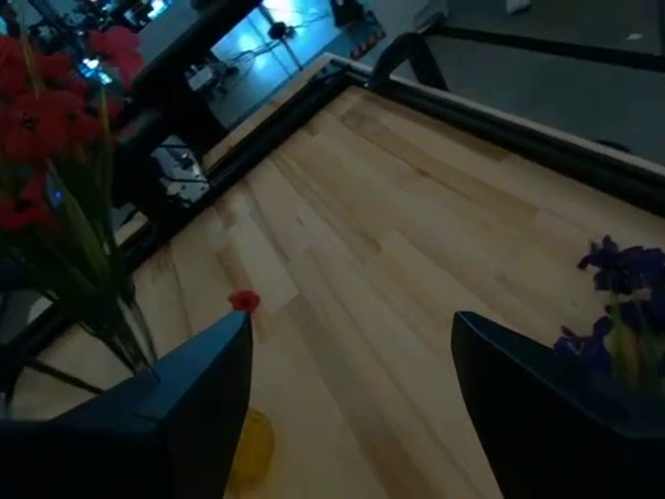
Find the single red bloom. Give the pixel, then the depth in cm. (x=244, y=300), 51 cm
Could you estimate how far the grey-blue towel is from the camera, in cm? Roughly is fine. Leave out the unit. Not found.
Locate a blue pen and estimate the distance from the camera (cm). Blue pen not visible.
